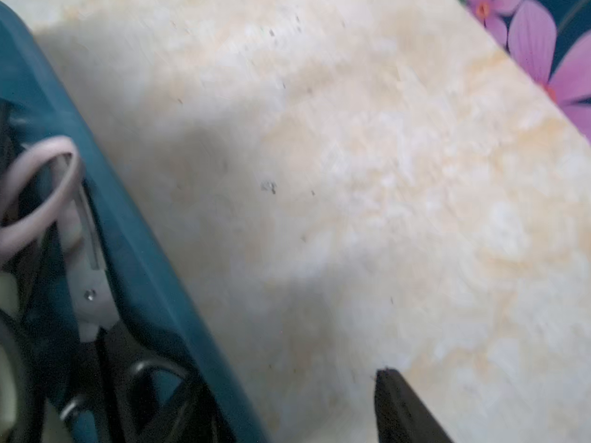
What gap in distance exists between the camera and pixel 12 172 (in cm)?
14.1

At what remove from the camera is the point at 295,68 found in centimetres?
19.0

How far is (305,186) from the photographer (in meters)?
0.165

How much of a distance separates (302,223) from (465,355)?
0.292 ft

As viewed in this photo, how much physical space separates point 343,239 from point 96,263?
11.6 cm

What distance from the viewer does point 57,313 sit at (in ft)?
0.461

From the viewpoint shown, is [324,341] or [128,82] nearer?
[324,341]

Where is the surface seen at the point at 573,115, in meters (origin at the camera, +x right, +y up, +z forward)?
(0.200, 0.072, 0.232)

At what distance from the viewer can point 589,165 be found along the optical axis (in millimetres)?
173

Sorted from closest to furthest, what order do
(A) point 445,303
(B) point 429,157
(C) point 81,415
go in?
(C) point 81,415 < (A) point 445,303 < (B) point 429,157

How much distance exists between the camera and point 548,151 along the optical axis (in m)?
0.175

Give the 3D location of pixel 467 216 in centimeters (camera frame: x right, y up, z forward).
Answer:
(8.6, 0.3, 16.2)

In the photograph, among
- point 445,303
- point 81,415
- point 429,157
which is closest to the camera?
point 81,415

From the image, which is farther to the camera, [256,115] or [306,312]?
[256,115]

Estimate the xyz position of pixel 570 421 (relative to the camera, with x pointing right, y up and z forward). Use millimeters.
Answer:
(111, -75, 135)

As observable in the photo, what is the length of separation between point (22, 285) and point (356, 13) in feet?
0.757

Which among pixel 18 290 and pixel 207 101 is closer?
pixel 18 290

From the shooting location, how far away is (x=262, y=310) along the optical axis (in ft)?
0.476

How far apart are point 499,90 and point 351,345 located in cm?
16.2

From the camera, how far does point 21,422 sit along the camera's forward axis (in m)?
0.085

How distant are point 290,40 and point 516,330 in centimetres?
19.0

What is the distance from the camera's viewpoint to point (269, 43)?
0.197 metres

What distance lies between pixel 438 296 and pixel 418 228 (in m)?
0.031
